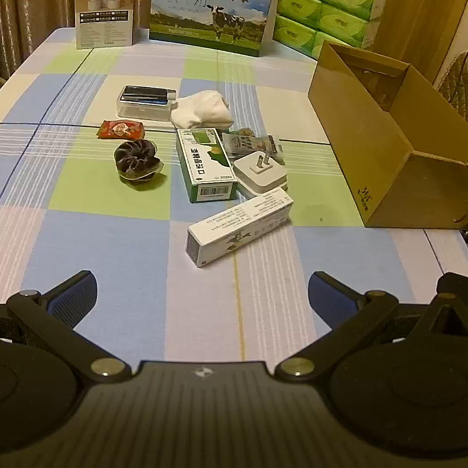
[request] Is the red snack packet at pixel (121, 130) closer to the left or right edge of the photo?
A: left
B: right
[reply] A
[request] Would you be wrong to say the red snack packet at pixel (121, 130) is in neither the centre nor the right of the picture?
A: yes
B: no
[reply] B
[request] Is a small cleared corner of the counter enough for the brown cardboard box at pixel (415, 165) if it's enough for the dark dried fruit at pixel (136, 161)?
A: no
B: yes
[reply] A
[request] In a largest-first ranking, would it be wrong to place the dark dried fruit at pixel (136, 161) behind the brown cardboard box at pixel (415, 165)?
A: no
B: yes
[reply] A
